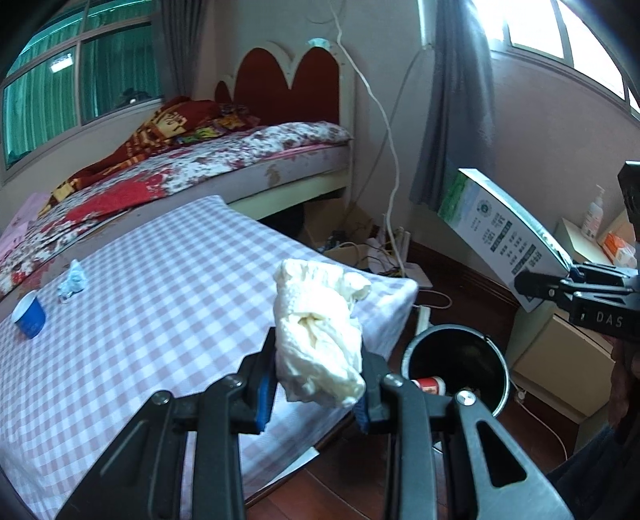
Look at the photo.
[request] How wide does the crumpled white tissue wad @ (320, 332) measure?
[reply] 1.3 inches
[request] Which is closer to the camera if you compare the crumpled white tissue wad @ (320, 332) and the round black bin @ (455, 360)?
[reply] the crumpled white tissue wad
